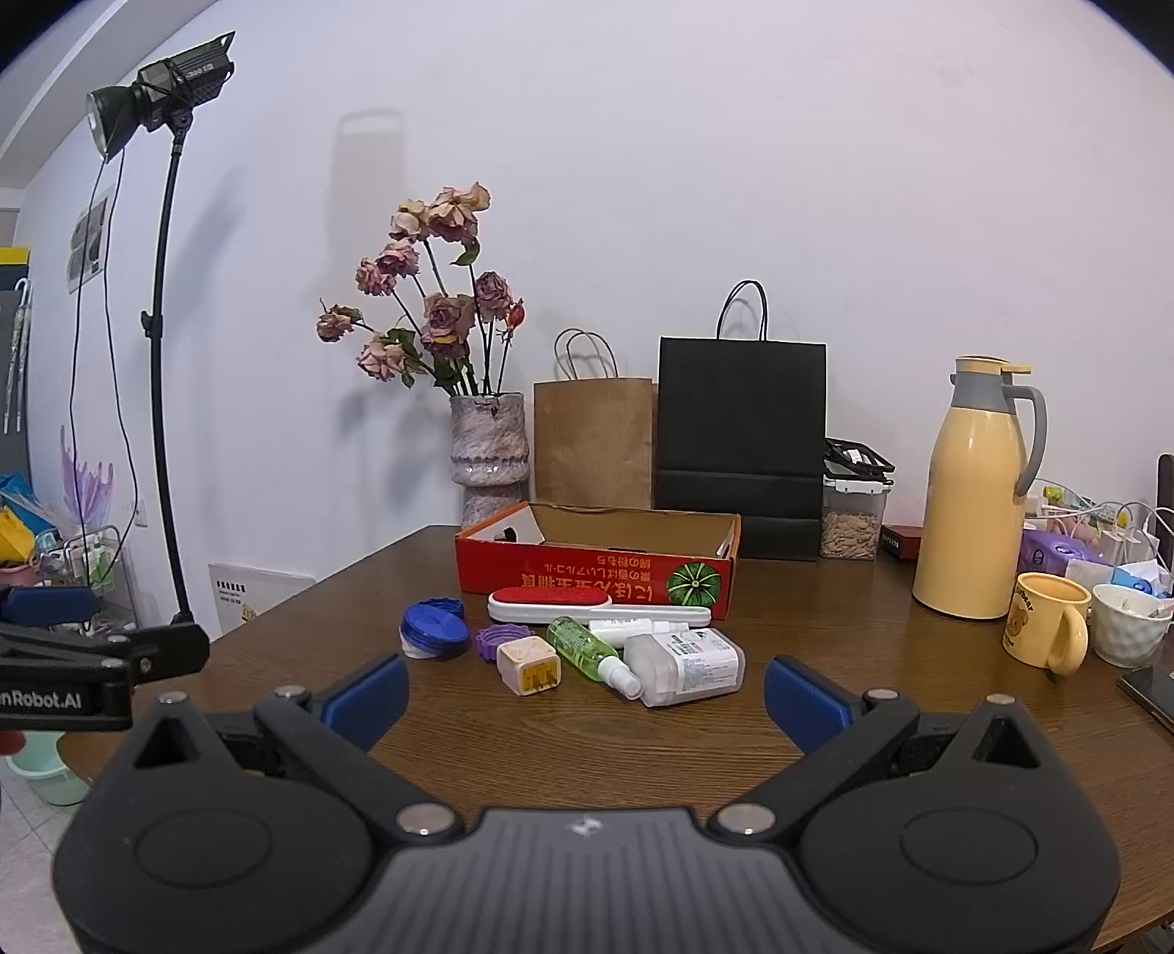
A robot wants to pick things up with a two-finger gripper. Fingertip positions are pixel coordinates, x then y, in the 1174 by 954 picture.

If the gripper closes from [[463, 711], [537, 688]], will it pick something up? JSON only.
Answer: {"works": false, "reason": "finger_hits_object"}

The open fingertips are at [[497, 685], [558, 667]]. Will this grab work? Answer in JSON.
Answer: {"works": true}

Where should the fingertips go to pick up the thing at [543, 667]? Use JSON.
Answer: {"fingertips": [[498, 691], [564, 667]]}

